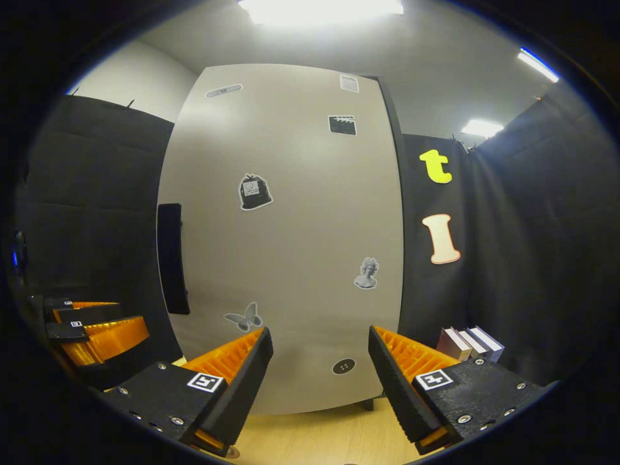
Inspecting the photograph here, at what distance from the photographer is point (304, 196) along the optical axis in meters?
0.281

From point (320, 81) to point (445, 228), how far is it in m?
0.996

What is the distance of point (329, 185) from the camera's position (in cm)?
29.1

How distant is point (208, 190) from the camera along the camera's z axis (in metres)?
0.249

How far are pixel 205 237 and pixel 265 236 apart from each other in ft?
0.265

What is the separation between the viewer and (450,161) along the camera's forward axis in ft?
3.556

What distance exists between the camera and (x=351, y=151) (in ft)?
1.001

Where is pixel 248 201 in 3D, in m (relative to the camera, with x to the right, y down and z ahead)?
(-0.081, -0.046, 0.261)

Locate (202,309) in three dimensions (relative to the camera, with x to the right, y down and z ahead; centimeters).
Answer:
(-14.8, 11.6, 23.6)

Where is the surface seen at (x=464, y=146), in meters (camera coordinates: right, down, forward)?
(1.118, -0.725, 1.068)

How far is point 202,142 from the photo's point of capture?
0.248 meters

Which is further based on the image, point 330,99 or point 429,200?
point 429,200

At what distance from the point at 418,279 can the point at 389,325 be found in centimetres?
68.6

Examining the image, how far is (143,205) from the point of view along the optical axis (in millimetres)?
382

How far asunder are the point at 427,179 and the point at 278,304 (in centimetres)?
121.6

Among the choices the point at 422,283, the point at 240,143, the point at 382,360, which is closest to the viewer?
the point at 382,360

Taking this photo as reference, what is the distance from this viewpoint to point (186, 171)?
242 millimetres

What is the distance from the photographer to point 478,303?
2.342 feet

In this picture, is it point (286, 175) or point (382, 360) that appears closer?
point (382, 360)

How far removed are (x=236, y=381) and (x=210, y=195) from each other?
9.61 inches

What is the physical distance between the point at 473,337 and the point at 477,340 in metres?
0.025

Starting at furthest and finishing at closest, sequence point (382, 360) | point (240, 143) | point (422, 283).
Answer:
point (422, 283), point (240, 143), point (382, 360)
